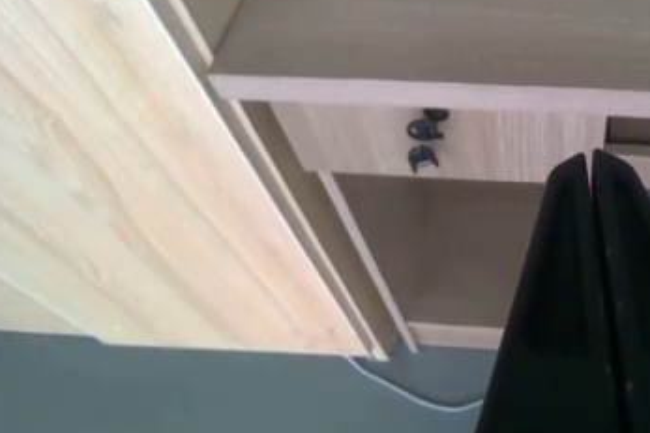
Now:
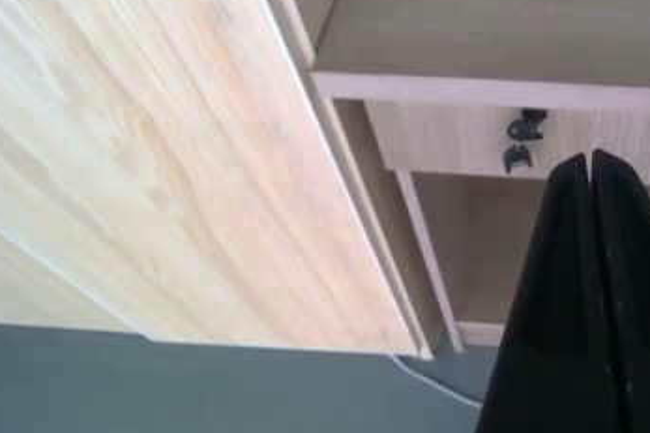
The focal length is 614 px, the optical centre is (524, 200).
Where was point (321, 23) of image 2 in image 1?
[222, 25]
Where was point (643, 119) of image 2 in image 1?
[544, 118]
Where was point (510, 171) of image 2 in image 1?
[418, 171]
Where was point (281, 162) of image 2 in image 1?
[197, 163]
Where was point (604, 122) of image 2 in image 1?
[506, 122]
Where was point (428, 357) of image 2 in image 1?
[382, 358]
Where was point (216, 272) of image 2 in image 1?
[155, 275]
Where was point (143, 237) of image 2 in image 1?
[77, 239]
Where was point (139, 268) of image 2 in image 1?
[79, 271]
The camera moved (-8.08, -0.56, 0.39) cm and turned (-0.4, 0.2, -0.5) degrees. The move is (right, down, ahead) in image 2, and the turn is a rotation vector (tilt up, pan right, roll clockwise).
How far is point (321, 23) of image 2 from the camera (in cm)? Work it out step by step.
In image 1: (222, 25)
Lens distortion: small
Corrected for the turn = (222, 25) rotated by (0.4, -0.2, 0.5) degrees = (220, 17)
Disparity in x = 220 − 321 = -101 px
Pixels from centre = 220 − 524 = -304 px
Depth = (focal length × move right − pixels from centre × move ahead) ÷ disparity = (614 × (-8.08) − (-304) × 0.39) ÷ (-101) = (-4961.12 − (-118.56)) ÷ (-101) = -4842.56 ÷ (-101) = 47.9 cm
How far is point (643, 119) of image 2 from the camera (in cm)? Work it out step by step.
In image 1: (544, 118)
Lens distortion: small
Corrected for the turn = (544, 118) rotated by (0.4, -0.2, 0.5) degrees = (543, 114)
Disparity in x = 543 − 643 = -100 px
Pixels from centre = 543 − 524 = 19 px
Depth = (focal length × move right − pixels from centre × move ahead) ÷ disparity = (614 × (-8.08) − 19 × 0.39) ÷ (-100) = (-4961.12 − 7.41) ÷ (-100) = -4968.53 ÷ (-100) = 49.7 cm
